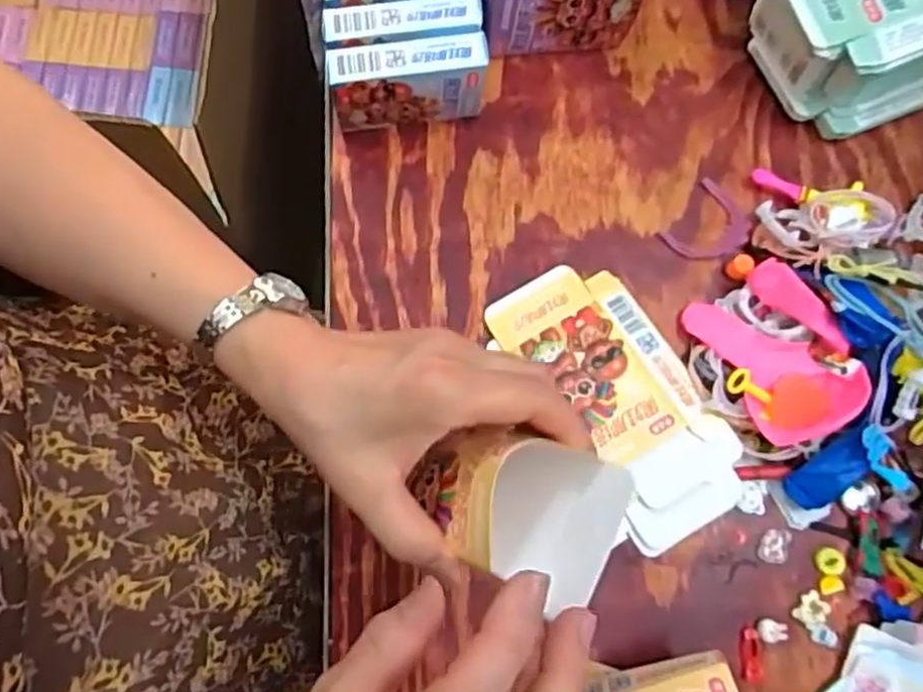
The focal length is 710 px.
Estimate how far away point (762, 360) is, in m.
0.40
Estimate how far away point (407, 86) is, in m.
0.43
